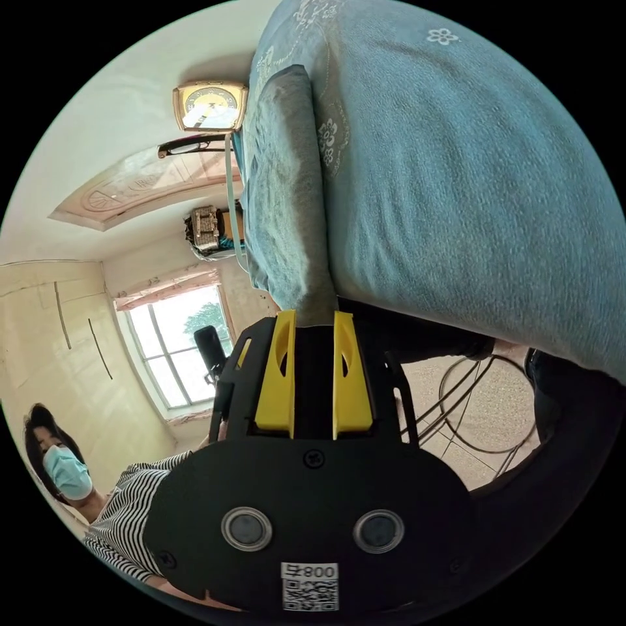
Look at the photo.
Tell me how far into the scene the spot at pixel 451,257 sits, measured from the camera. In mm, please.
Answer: about 72 mm
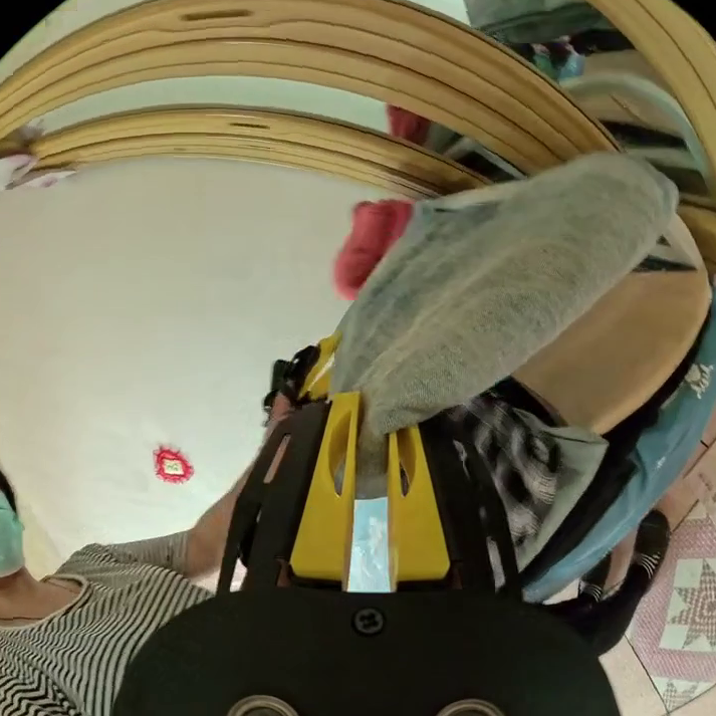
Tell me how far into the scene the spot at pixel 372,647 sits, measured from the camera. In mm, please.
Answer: about 32 mm
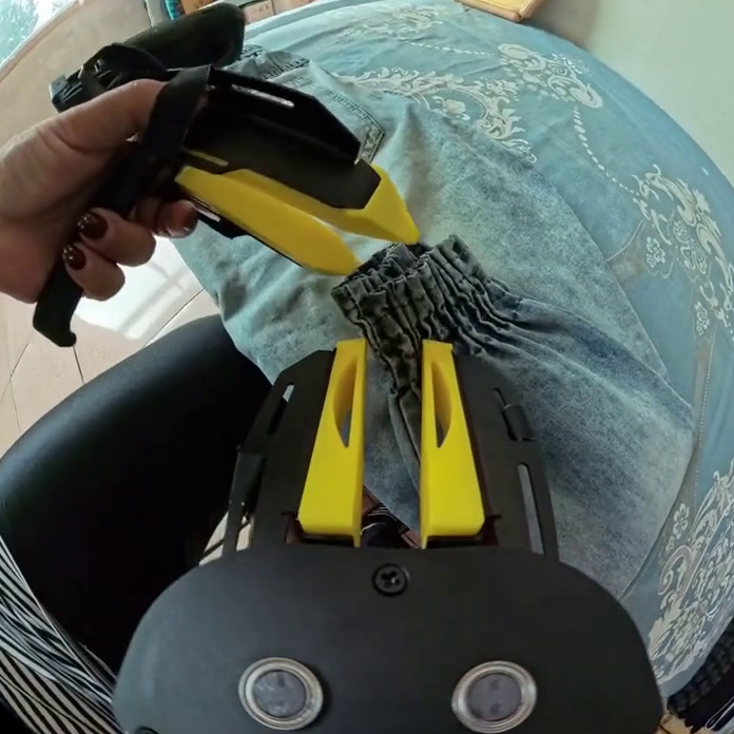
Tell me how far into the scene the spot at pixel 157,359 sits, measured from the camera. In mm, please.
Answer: about 216 mm
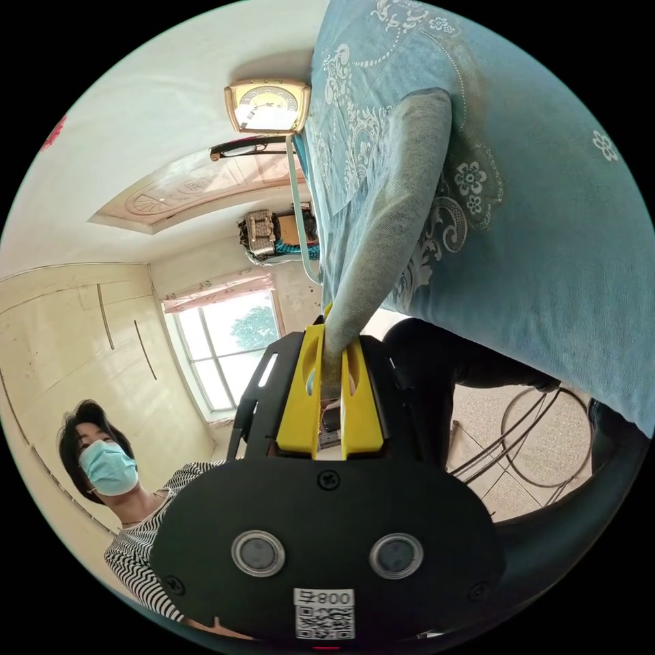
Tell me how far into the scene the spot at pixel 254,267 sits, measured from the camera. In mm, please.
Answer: about 2900 mm
